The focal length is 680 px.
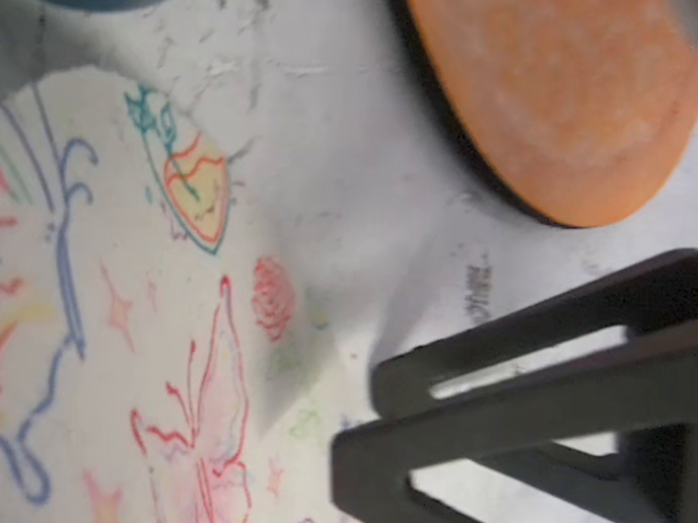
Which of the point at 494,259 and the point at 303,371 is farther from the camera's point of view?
the point at 494,259

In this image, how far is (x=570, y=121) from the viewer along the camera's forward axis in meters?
0.27

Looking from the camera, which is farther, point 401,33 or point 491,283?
point 491,283

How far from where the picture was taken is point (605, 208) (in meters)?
0.28

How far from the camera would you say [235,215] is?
0.17 metres

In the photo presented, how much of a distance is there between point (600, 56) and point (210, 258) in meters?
0.18

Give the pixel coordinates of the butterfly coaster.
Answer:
[122, 415]

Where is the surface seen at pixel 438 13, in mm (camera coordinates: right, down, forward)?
(21, -62, 218)

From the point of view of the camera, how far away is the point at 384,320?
208 mm

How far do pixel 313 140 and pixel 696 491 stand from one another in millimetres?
111

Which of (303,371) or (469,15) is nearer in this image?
(303,371)

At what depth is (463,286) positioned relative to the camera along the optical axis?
23.5 centimetres

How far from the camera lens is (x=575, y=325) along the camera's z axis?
0.621ft

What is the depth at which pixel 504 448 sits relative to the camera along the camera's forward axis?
5.40 inches

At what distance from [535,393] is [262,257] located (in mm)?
70

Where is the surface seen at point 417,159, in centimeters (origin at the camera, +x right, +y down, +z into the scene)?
(1.7, -2.6, 22.0)

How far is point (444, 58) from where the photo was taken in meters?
0.22

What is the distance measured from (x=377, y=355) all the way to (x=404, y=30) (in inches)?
3.38
